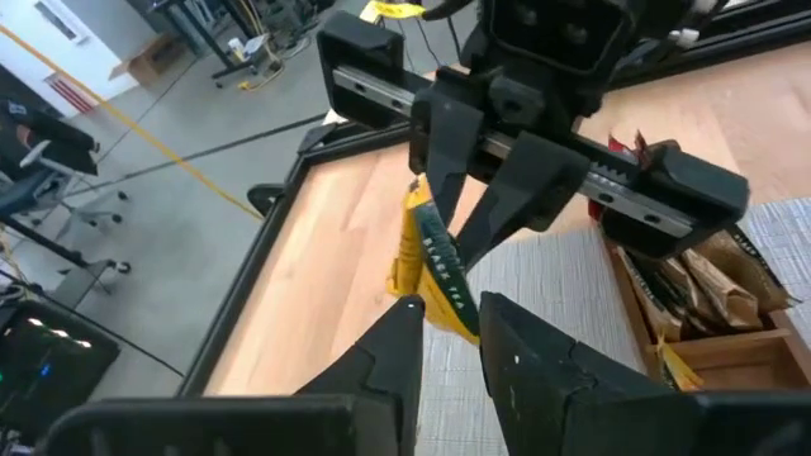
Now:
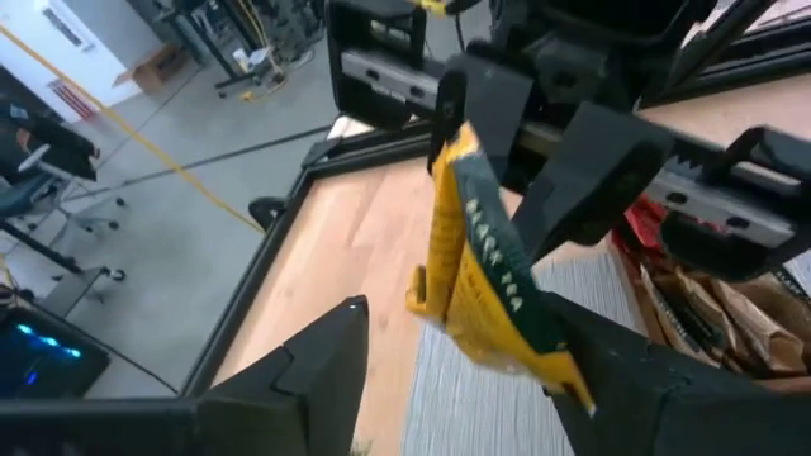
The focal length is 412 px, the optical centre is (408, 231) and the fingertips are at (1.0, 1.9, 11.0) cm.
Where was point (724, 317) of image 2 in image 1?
[687, 278]
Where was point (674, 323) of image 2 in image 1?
[643, 286]
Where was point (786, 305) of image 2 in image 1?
[743, 265]
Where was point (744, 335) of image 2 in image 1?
[706, 293]
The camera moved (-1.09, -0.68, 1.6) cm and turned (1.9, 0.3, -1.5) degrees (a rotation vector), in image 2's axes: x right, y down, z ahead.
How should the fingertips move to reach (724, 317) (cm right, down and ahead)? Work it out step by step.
Same point in image 1: (687, 278)
Lens distortion: small
With the camera's turn undone = (687, 278) rotated by (-1.9, -0.3, 1.5) degrees = (684, 299)
Disparity in x = 684 - 724 = -40 px
Pixels from centre = 684 - 408 = 276 px
Depth = (focal length × move right - pixels from centre × move ahead) / disparity = (412 × (-1.09) - 276 × 1.6) / (-40) = (-449.08 - 441.6) / (-40) = -890.68 / (-40) = 22.3 cm
Right of the camera ≈ 17.3 cm
Down from the camera ≈ 4.7 cm
From the fingertips = (right, down, depth) - fingertips = (17.3, 4.7, 22.3) - (1.0, 1.9, 11.0) = (16.3, 2.8, 11.3) cm
Would the fingertips close on that exact spot? no
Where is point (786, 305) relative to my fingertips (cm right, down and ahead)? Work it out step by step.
Same point in image 1: (743, 265)
Lens distortion: small
With the camera's turn undone = (743, 265) rotated by (-1.9, -0.3, 1.5) degrees = (739, 287)
Disparity in x = 739 - 786 = -47 px
Pixels from centre = 739 - 408 = 331 px
Depth = (focal length × move right - pixels from centre × move ahead) / disparity = (412 × (-1.09) - 331 × 1.6) / (-47) = (-449.08 - 529.6) / (-47) = -978.68 / (-47) = 20.8 cm
Right of the camera ≈ 19.3 cm
Down from the camera ≈ 3.8 cm
From the fingertips = (right, down, depth) - fingertips = (19.3, 3.8, 20.8) - (1.0, 1.9, 11.0) = (18.3, 1.9, 9.8) cm
Would the fingertips close on that exact spot? no
